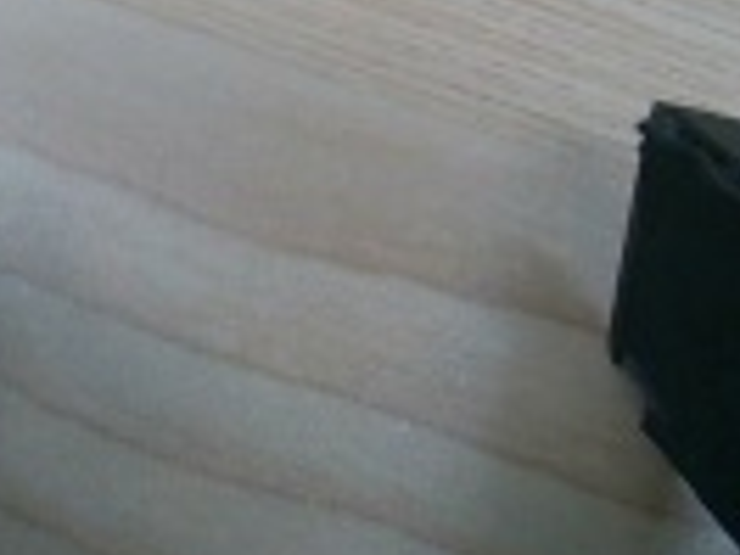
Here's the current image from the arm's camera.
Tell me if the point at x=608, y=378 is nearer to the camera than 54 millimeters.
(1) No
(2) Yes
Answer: 1
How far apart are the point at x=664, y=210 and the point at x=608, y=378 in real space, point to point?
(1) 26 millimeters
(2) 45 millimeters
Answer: 1
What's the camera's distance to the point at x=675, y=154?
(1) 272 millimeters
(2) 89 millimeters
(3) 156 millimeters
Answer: 2
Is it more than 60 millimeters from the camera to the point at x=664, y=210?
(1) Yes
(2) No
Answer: 1
